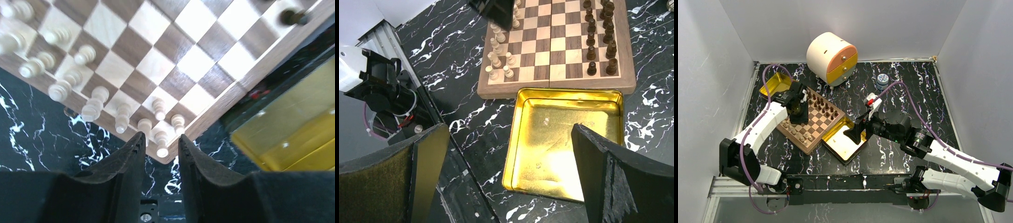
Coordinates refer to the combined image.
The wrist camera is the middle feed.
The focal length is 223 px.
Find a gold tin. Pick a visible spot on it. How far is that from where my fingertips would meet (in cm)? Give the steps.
Where the fingertips would meet: pixel (508, 128), depth ≈ 14.9 cm
Gold tin: pixel (548, 141), depth ≈ 38.4 cm
Forward = object depth - fingertip depth = 38.4 - 14.9 = 23.5 cm
Right of the fingertips ≈ 5.7 cm
Down from the fingertips ≈ 5.0 cm
Total distance = √(forward² + right² + down²) = √(23.5² + 5.7² + 5.0²) = 24.7 cm
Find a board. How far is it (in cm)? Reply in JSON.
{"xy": [497, 86], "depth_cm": 43.0}
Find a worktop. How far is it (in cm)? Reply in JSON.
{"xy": [671, 106], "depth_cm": 35.7}
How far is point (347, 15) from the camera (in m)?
0.589
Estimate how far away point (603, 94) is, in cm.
36.0
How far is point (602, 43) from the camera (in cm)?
40.6
